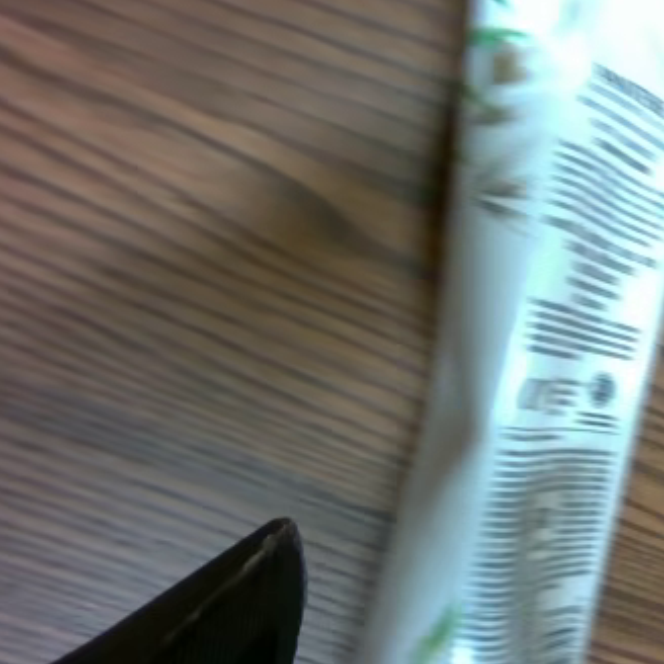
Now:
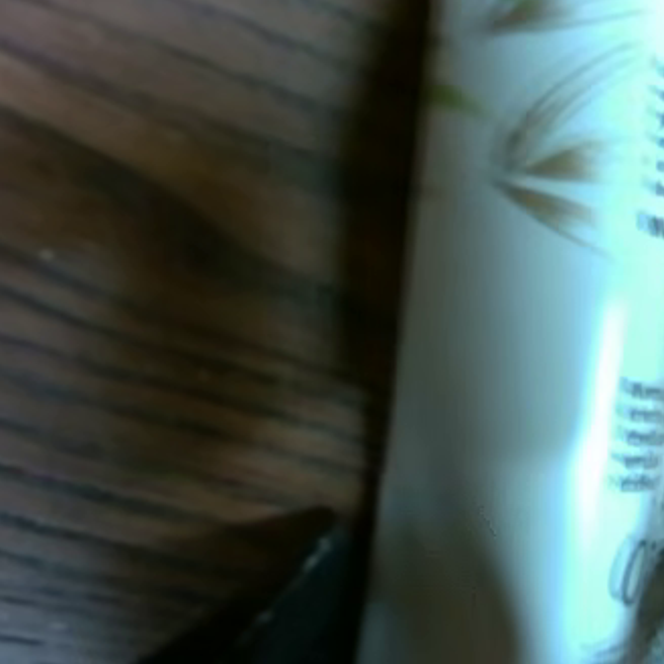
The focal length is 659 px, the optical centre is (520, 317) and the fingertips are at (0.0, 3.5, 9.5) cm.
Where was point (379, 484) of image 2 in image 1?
[437, 383]
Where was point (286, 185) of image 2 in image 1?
[389, 199]
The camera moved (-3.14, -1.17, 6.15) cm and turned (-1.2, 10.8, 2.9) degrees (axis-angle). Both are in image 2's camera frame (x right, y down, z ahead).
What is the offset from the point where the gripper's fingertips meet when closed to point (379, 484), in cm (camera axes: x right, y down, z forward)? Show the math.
Same point in image 1: (437, 383)
Lens distortion: small
With the camera's turn undone = (437, 383) rotated by (1.2, -10.8, -2.9) degrees = (310, 379)
Shift in y = 379 − 484 = -105 px
Pixels from centre = 379 − 317 = 62 px
Depth = (focal length × move down − pixels from centre × move ahead) ÷ shift = (659 × (-1.17) − 62 × 6.15) ÷ (-105) = (-771.03 − 381.3) ÷ (-105) = -1152.33 ÷ (-105) = 11.0 cm
Right of the camera = (x − centre x) × depth ÷ focal length = (379 − 520) × 11.0 ÷ 659 = -2.4 cm
Down from the camera = (y − centre y) × depth ÷ focal length = (484 − 317) × 11.0 ÷ 659 = 2.8 cm
Offset = (right, down, depth) − fingertips = (-2.4, 2.8, 11.0) − (0.0, 3.5, 9.5) = (-2.4, -0.7, 1.5) cm
Is that point where the fingertips would close? no
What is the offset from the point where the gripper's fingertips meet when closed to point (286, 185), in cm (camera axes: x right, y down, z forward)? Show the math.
Same point in image 1: (389, 199)
Lens distortion: small
With the camera's turn undone = (389, 199) rotated by (1.2, -10.8, -2.9) degrees = (246, 188)
Shift in x = 246 − 286 = -40 px
Pixels from centre = 246 − 520 = -274 px
Depth = (focal length × move right − pixels from centre × move ahead) ÷ shift = (659 × (-3.14) − (-274) × 6.15) ÷ (-40) = (-2069.26 − (-1685.1)) ÷ (-40) = -384.16 ÷ (-40) = 9.6 cm
Right of the camera = (x − centre x) × depth ÷ focal length = (286 − 520) × 9.6 ÷ 659 = -3.4 cm
Down from the camera = (y − centre y) × depth ÷ focal length = (185 − 317) × 9.6 ÷ 659 = -1.9 cm
Offset = (right, down, depth) − fingertips = (-3.4, -1.9, 9.6) − (0.0, 3.5, 9.5) = (-3.4, -5.4, 0.1) cm
Is that point where the fingertips would close? no
